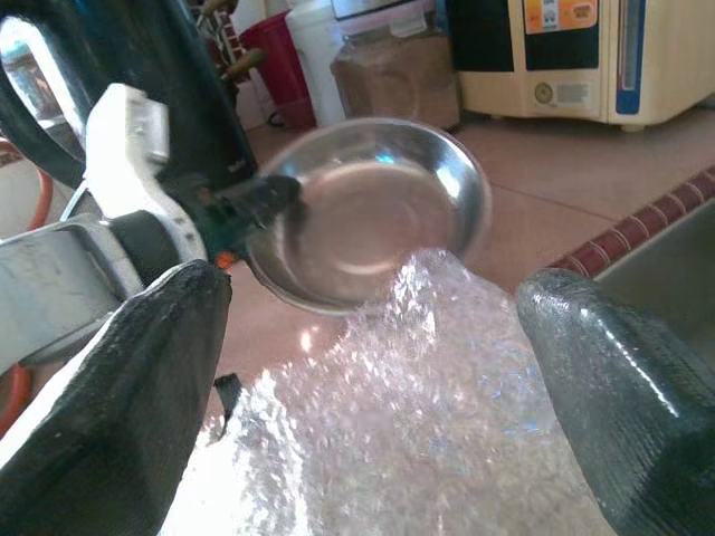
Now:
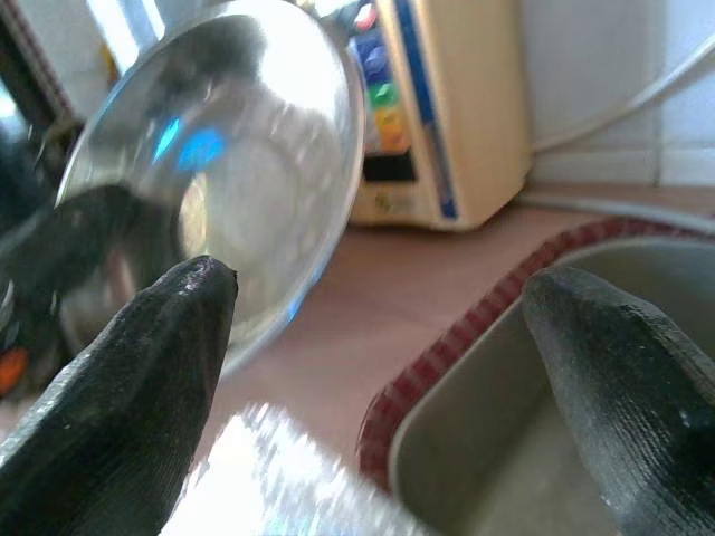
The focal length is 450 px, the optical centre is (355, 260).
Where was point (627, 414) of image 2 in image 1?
on the gripper
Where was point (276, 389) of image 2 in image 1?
hidden
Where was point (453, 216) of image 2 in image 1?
[632, 108]
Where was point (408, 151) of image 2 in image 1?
[593, 27]
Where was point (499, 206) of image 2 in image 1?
[691, 101]
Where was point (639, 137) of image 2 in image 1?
out of view
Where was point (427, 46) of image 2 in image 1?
out of view
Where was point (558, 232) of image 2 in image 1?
out of view
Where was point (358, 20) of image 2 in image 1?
out of view
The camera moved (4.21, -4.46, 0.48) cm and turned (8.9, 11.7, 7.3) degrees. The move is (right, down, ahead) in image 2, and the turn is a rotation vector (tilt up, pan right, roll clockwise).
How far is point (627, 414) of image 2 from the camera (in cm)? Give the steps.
Same point in image 1: it moves with the camera, so can't triangulate
Estimated depth ~ 6.6 cm
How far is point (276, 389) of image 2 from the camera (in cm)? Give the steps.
Same point in image 1: hidden, so can't triangulate
Estimated depth ~ 31.6 cm
